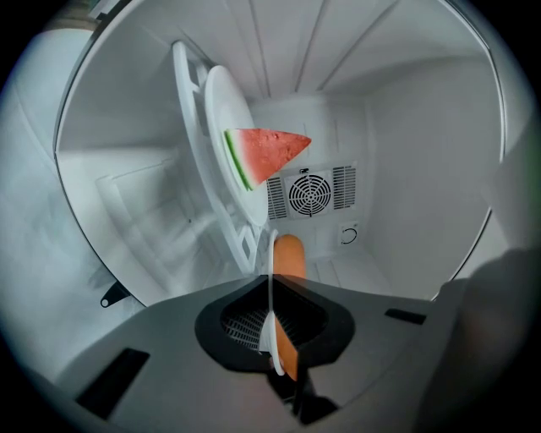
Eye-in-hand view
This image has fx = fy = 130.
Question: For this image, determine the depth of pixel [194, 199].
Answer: 10 in

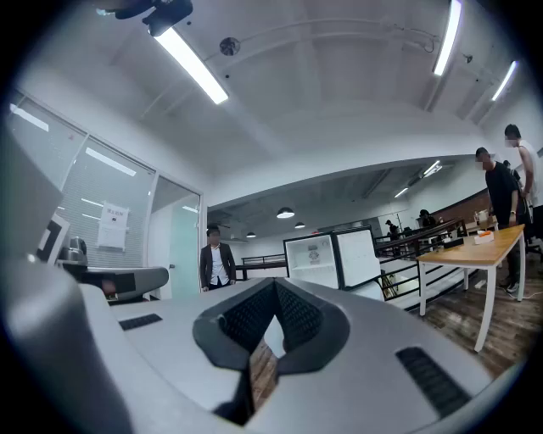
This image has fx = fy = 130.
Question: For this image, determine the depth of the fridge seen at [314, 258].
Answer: 43 in

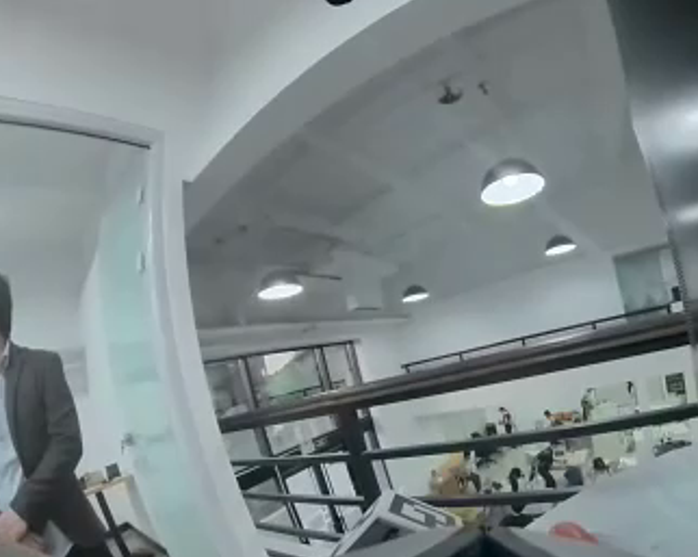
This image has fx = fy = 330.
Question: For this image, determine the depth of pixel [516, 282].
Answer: 189 in

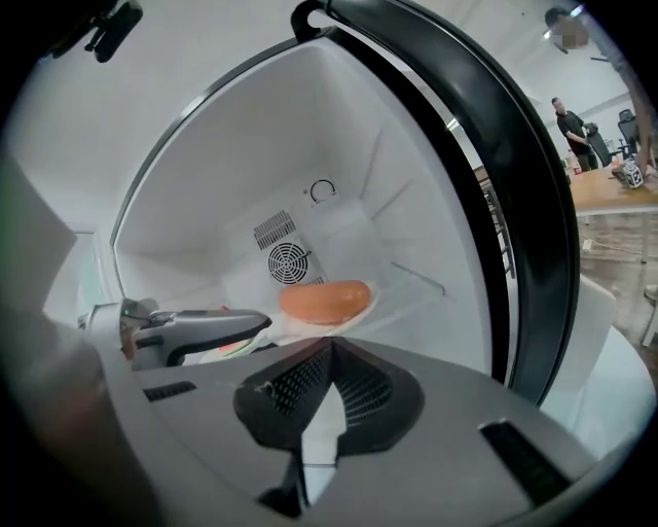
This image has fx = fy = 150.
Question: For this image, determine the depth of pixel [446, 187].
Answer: 3 in

